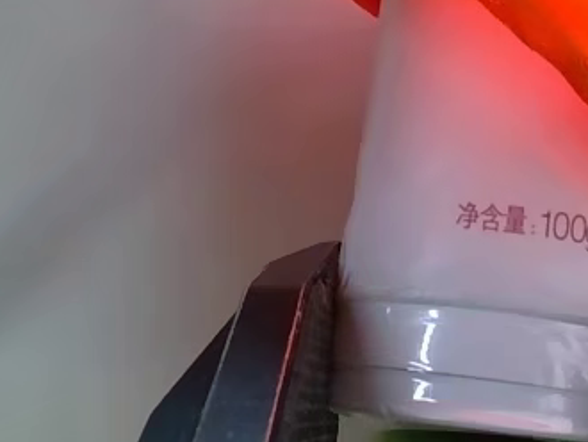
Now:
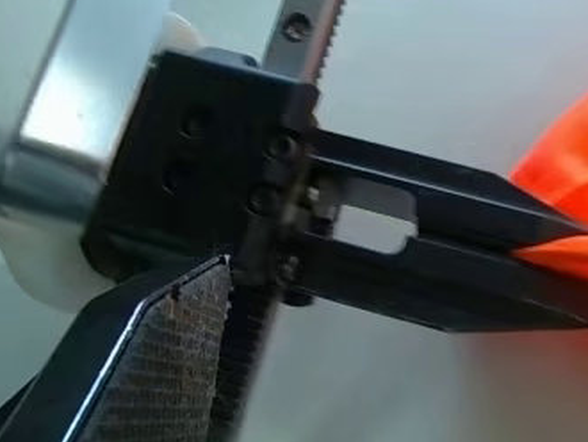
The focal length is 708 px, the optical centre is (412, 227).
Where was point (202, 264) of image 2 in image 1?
on the gripper
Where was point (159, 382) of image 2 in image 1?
on the gripper
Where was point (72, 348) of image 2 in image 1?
on the gripper
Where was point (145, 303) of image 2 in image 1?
on the gripper
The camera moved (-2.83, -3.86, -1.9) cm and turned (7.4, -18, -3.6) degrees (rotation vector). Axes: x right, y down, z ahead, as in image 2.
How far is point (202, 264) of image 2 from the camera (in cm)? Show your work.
Same point in image 1: it moves with the camera, so can't triangulate
Estimated depth: about 8.8 cm
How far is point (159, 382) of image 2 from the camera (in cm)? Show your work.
Same point in image 1: it moves with the camera, so can't triangulate
Estimated depth: about 7.3 cm
